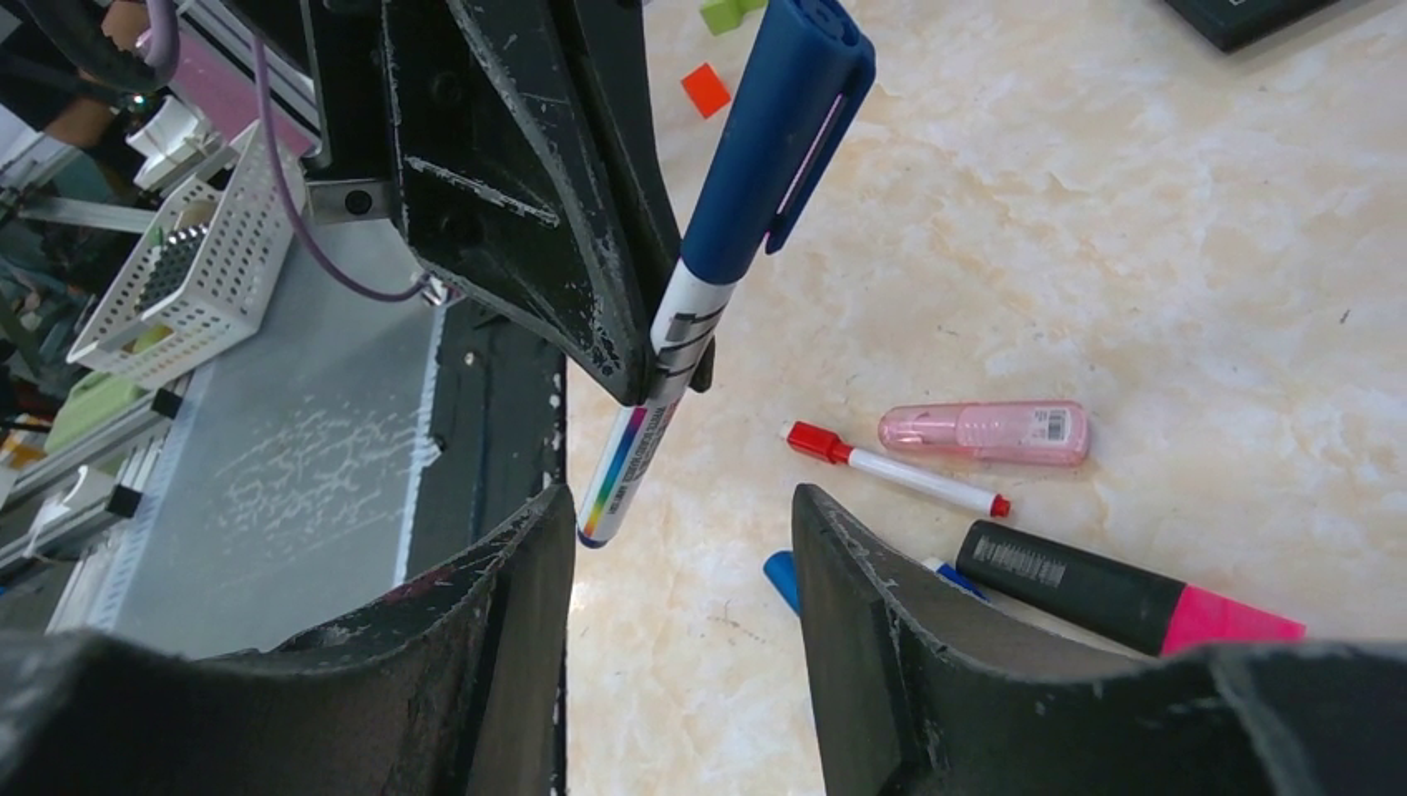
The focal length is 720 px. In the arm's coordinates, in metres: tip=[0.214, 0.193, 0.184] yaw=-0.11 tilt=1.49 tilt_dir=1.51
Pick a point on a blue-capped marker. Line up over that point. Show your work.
Blue-capped marker: at (808, 75)
Spot straight below the gripper: (902, 686)
Offset right in the image ~ 0.054 m, after correcting for the viewing angle (in raw pixels, the point is left of the landing spot)
Offset up in the image ~ 0.009 m
Image right, in the arm's axes = (cos(yaw), sin(yaw)) = (cos(-0.11), sin(-0.11)) = (0.994, -0.110)
Image up, in the arm's axes = (-sin(yaw), cos(yaw)) = (0.110, 0.994)
Move = offset right * image right + offset up * image up = 0.054 * (0.994, -0.110) + 0.009 * (0.110, 0.994) = (0.055, 0.003) m
Target = tip + move = (0.214, 0.193) + (0.055, 0.003) = (0.269, 0.196) m
Distance to move = sqrt(0.055**2 + 0.003**2) = 0.055 m
Already lined up (within 0.02 m)? 0.055 >= 0.02, so no
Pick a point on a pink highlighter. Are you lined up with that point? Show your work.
Pink highlighter: at (1027, 431)
Spot straight below the gripper: (902, 686)
Offset right in the image ~ 0.069 m
Offset up in the image ~ 0.087 m
Image right, in the arm's axes = (cos(yaw), sin(yaw)) = (cos(-0.11), sin(-0.11)) = (0.994, -0.110)
Image up, in the arm's axes = (-sin(yaw), cos(yaw)) = (0.110, 0.994)
Move = offset right * image right + offset up * image up = 0.069 * (0.994, -0.110) + 0.087 * (0.110, 0.994) = (0.078, 0.079) m
Target = tip + move = (0.214, 0.193) + (0.078, 0.079) = (0.292, 0.272) m
Distance to move = sqrt(0.078**2 + 0.079**2) = 0.111 m
Lined up (within 0.02 m)? 0.111 >= 0.02, so no
